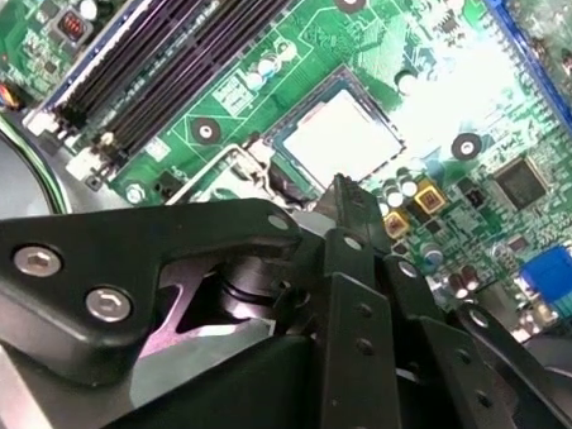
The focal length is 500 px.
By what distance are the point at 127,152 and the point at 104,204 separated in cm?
4.2

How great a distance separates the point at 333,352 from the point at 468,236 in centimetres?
16.4

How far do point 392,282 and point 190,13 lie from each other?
0.399ft

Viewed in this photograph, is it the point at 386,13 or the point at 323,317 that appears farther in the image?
the point at 386,13

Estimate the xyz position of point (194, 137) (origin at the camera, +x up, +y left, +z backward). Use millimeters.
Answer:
(31, 37, -208)

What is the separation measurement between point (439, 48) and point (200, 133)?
0.322 feet

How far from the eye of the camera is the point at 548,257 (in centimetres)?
22.2

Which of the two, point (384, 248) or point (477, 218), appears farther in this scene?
point (477, 218)

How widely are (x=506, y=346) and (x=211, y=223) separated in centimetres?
7.4

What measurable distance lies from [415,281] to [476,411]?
0.158 ft

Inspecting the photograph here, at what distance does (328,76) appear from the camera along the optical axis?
0.191 meters

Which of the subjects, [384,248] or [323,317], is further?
[384,248]

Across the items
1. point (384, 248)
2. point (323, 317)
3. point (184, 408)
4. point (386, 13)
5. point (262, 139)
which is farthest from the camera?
point (262, 139)

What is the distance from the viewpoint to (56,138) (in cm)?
19.2

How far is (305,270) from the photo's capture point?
114 millimetres

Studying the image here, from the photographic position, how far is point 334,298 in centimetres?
9.2

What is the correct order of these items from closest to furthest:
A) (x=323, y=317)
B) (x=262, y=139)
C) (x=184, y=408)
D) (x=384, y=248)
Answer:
(x=184, y=408) → (x=323, y=317) → (x=384, y=248) → (x=262, y=139)

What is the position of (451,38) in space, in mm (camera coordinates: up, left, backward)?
(64, -61, -184)

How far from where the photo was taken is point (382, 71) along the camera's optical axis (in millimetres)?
191

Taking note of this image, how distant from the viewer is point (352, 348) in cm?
8.1

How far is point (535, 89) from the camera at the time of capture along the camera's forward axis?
0.625ft

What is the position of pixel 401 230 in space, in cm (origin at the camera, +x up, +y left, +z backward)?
(-0.7, -5.0, -21.5)

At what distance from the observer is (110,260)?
0.081 meters
